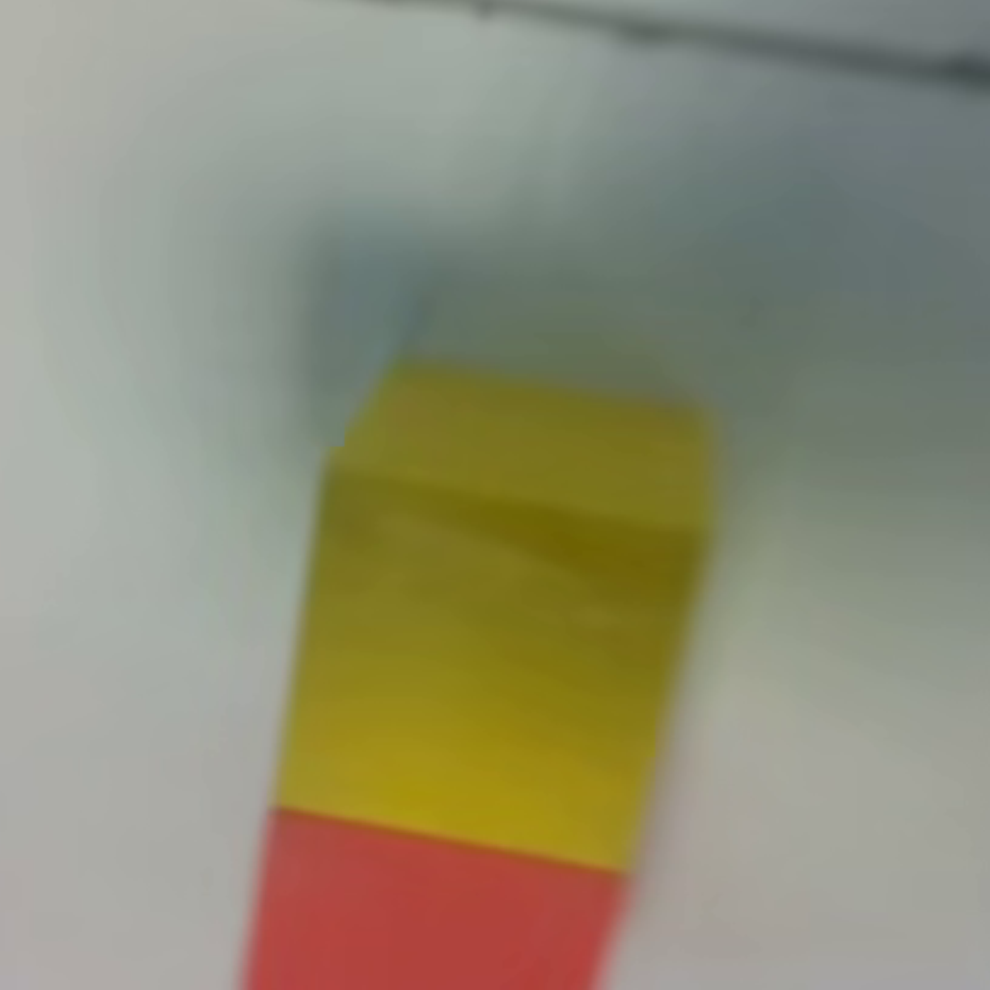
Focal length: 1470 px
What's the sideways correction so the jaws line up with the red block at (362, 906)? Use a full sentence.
To line the gripper up with the red block at (362, 906), it needs to move 1.7 centimetres left.
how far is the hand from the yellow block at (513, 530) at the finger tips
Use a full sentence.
Right now, the yellow block at (513, 530) is 3.4 centimetres from the gripper tips.
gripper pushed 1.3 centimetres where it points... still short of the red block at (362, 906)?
Yes.
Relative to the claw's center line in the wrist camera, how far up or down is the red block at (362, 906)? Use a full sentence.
In the tool frame, the up-or-down offset from the tool line to the red block at (362, 906) is 3.9 centimetres down.
